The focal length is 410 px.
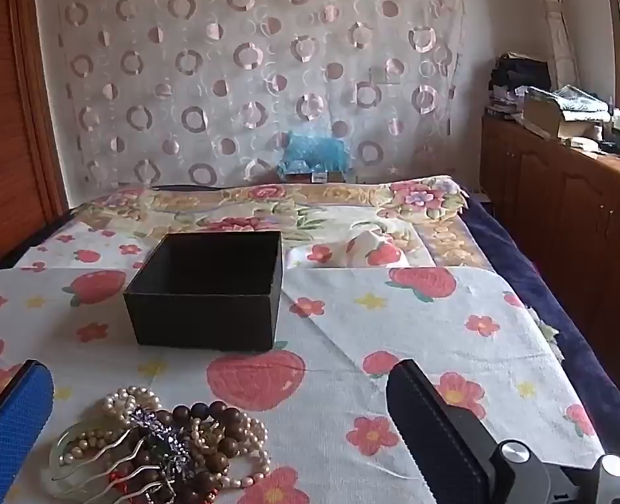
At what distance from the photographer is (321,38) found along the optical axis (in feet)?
6.354

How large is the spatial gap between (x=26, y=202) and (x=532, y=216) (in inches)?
82.18

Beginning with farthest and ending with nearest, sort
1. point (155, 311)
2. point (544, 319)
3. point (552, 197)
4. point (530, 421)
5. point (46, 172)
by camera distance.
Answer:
point (552, 197) → point (46, 172) → point (544, 319) → point (155, 311) → point (530, 421)

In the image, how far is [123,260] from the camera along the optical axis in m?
1.061

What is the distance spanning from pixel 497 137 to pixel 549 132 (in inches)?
19.03

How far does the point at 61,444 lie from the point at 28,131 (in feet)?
4.356

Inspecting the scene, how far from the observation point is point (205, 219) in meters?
1.364

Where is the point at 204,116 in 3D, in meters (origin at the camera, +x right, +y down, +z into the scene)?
(-0.552, -0.737, 2.076)

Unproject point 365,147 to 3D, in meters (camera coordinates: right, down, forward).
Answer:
(0.316, -0.564, 2.178)

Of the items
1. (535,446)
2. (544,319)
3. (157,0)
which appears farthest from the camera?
(157,0)

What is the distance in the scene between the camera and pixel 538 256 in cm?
166.0

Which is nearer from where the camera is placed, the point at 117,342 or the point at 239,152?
the point at 117,342

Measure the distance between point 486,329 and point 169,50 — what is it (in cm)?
211.7

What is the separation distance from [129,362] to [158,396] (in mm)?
54

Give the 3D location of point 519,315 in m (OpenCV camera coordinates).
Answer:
(0.219, 0.063, 0.379)

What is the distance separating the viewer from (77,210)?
4.372ft

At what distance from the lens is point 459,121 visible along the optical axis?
83.33 inches

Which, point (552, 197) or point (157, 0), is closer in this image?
point (552, 197)

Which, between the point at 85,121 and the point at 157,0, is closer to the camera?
the point at 157,0

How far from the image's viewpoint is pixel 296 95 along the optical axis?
208.2 centimetres

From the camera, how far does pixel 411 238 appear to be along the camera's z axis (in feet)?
3.940

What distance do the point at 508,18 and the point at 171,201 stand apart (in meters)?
2.078

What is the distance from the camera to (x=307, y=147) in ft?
7.087
